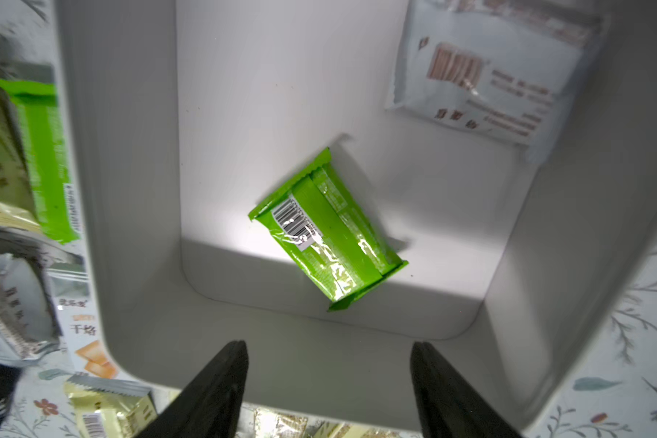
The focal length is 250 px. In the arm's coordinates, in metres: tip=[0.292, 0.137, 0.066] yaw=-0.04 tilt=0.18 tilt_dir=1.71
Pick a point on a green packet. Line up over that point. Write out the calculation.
Green packet: at (328, 231)
Spot straight below the gripper: (335, 291)
Gap right in the image: about -0.004 m
Gap up in the image: about 0.033 m
Image right, in the arm's axes = (cos(yaw), sin(yaw)) = (cos(-0.04), sin(-0.04)) = (0.999, -0.040)
Image up, in the arm's axes = (-sin(yaw), cos(yaw)) = (0.040, 0.999)
Move = gap right * image right + gap up * image up = -0.004 * (0.999, -0.040) + 0.033 * (0.040, 0.999) = (-0.003, 0.033) m
Target = tip + move = (0.292, 0.137) + (-0.003, 0.033) = (0.289, 0.170) m
Distance to move = sqrt((-0.003)^2 + 0.033^2) = 0.033 m
Lined up before moving (within 0.02 m)? 0.033 >= 0.02, so no
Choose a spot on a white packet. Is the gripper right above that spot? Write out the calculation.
White packet: at (492, 72)
Spot straight below the gripper: (335, 291)
Gap right in the image: about 0.063 m
Gap up in the image: about 0.100 m
Image right, in the arm's axes = (cos(yaw), sin(yaw)) = (cos(-0.04), sin(-0.04)) = (0.999, -0.040)
Image up, in the arm's axes = (-sin(yaw), cos(yaw)) = (0.040, 0.999)
Move = gap right * image right + gap up * image up = 0.063 * (0.999, -0.040) + 0.100 * (0.040, 0.999) = (0.067, 0.097) m
Target = tip + move = (0.292, 0.137) + (0.067, 0.097) = (0.359, 0.234) m
Distance to move = sqrt(0.067^2 + 0.097^2) = 0.118 m
Lined up (within 0.02 m)? 0.118 >= 0.02, so no
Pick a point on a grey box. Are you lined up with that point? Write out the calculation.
Grey box: at (136, 190)
Spot straight below the gripper: (335, 291)
Gap right in the image: about -0.087 m
Gap up in the image: about 0.054 m
Image right, in the arm's axes = (cos(yaw), sin(yaw)) = (cos(-0.04), sin(-0.04)) = (0.999, -0.040)
Image up, in the arm's axes = (-sin(yaw), cos(yaw)) = (0.040, 0.999)
Move = gap right * image right + gap up * image up = -0.087 * (0.999, -0.040) + 0.054 * (0.040, 0.999) = (-0.085, 0.057) m
Target = tip + move = (0.292, 0.137) + (-0.085, 0.057) = (0.207, 0.194) m
Distance to move = sqrt((-0.085)^2 + 0.057^2) = 0.102 m
Lined up (within 0.02 m)? 0.102 >= 0.02, so no
